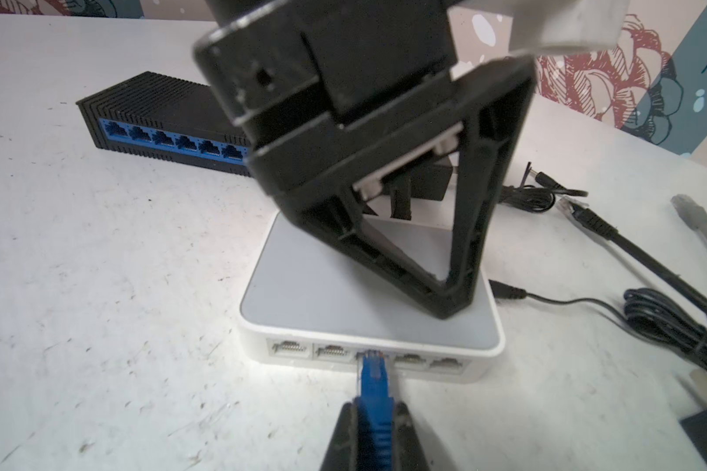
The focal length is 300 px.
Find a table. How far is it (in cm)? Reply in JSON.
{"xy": [92, 286], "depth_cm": 12.7}
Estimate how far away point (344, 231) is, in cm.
7.2
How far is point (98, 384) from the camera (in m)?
0.102
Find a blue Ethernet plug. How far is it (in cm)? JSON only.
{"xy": [374, 377], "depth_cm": 10.1}
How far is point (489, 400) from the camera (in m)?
0.120
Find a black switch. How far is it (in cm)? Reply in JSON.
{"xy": [160, 126], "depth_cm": 17.9}
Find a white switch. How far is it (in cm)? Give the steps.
Location: (319, 299)
Opposite edges: (247, 281), (501, 351)
Size in the image = sqrt((501 - 247)^2 + (351 - 281)^2) = 263 px
Physical size: about 9.9 cm
Depth = focal length * physical size / size in the image = 300 * 9.9 / 263 = 11.3 cm
